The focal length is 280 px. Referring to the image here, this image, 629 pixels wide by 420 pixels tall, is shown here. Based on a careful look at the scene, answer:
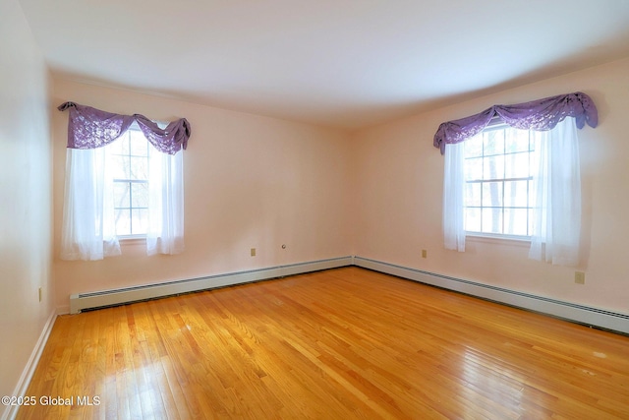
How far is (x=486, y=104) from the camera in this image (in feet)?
11.6

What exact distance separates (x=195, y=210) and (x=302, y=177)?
1.83 meters

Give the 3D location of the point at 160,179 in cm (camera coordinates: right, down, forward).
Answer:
(-190, -38, 352)

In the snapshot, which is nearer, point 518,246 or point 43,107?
point 43,107

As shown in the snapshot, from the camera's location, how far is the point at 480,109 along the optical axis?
361cm

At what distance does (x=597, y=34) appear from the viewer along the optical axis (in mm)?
2219

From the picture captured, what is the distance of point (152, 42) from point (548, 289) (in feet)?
14.8

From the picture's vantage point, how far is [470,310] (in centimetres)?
319

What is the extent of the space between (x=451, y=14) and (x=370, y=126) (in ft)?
10.3

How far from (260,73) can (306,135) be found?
2055 mm

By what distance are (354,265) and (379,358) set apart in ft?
10.8

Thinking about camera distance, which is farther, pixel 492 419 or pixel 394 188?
pixel 394 188

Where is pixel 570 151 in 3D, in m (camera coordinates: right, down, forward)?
(2.56, -0.58, 2.85)

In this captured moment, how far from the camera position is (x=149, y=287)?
3.49 m

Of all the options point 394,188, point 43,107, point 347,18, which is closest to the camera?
point 347,18

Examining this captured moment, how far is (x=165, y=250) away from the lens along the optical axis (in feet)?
11.6

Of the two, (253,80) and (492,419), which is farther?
(253,80)

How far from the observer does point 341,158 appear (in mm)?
5383

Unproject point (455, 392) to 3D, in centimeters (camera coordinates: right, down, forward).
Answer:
(88, 115, 178)

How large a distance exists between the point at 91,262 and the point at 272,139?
9.32ft

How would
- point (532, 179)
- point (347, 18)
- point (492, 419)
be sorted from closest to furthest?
point (492, 419) → point (347, 18) → point (532, 179)

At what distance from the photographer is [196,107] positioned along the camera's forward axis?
3.82 m

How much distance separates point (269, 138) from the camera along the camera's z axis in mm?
4496
